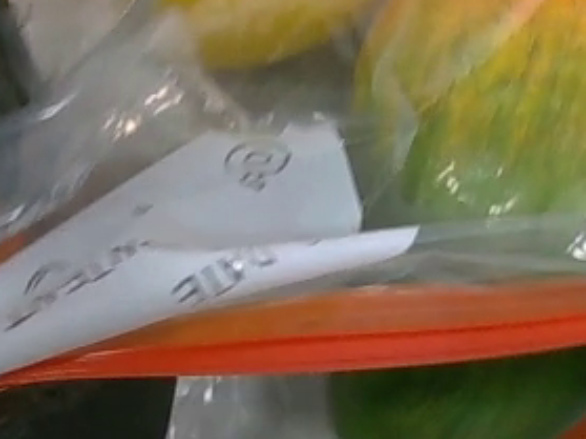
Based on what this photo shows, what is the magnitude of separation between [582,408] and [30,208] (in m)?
0.10

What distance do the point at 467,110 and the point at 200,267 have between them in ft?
0.17

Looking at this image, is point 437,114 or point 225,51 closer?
point 437,114

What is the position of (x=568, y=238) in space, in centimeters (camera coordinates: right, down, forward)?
(4.4, 0.3, 12.9)

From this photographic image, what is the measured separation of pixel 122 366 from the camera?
110 mm

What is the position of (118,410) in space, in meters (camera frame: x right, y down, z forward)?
(-0.026, 0.029, 0.128)

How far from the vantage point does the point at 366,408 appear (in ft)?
0.50

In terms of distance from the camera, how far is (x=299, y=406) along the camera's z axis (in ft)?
0.62

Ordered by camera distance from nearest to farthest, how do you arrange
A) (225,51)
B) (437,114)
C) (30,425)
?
(30,425) → (437,114) → (225,51)

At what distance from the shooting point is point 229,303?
0.11m

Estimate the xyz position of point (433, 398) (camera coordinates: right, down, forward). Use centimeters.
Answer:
(2.5, 3.1, 14.3)

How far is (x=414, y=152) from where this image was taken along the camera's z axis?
134 millimetres

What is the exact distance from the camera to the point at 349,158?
13.4 centimetres

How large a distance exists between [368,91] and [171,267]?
0.176 ft

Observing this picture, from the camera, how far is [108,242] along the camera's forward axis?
0.11 m

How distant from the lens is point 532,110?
13.3cm

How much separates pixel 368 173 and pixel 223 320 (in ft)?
0.12

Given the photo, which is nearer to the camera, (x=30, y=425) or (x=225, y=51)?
(x=30, y=425)

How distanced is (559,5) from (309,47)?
53 millimetres

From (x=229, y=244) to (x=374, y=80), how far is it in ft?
0.15

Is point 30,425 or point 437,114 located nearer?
point 30,425

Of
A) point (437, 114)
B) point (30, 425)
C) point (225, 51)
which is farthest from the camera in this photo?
point (225, 51)

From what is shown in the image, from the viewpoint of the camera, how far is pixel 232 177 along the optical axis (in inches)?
4.75
